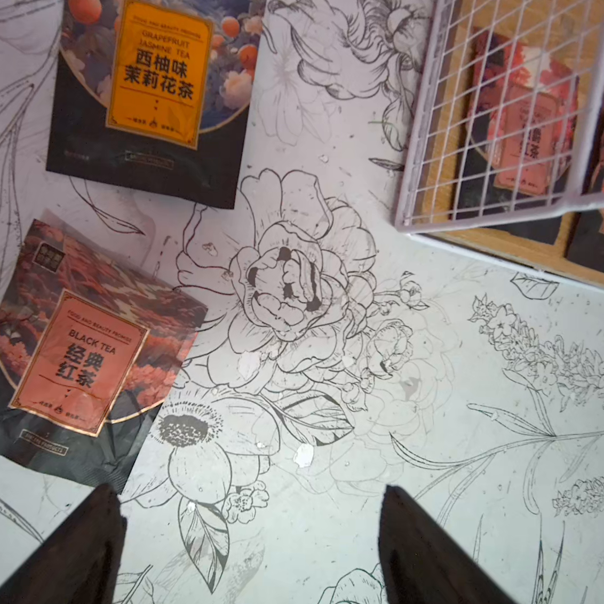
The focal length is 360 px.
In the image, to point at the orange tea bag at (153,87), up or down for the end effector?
In image space, the end effector points at the orange tea bag at (153,87) after moving up.

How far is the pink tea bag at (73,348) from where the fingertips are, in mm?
Distance from the claw tips to the pink tea bag at (73,348) is estimated at 96 millimeters.

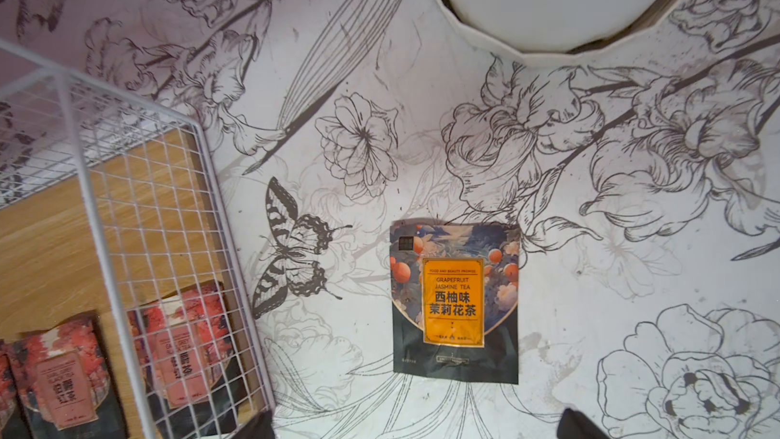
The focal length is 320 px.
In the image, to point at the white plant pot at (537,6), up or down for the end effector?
In image space, the end effector points at the white plant pot at (537,6) after moving up.

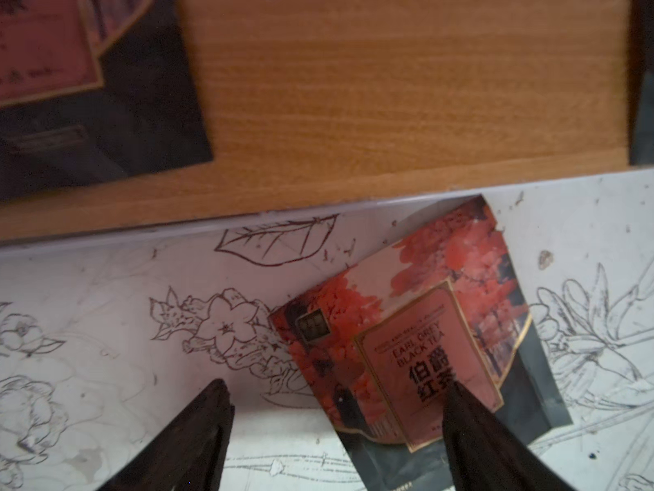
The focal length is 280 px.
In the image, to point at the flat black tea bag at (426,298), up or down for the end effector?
In image space, the end effector points at the flat black tea bag after moving up.

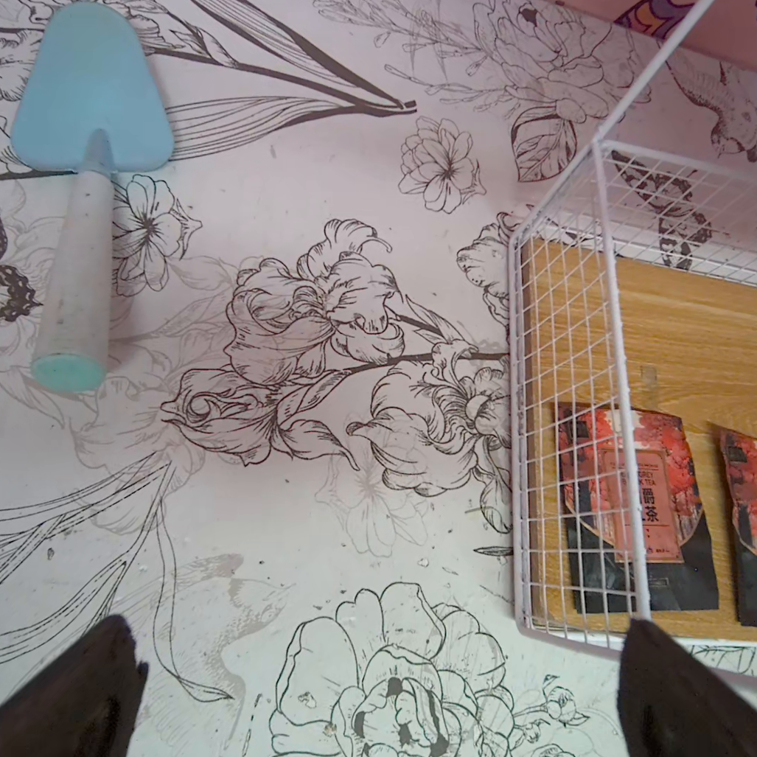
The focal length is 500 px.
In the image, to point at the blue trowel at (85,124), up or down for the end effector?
In image space, the end effector points at the blue trowel at (85,124) after moving up.

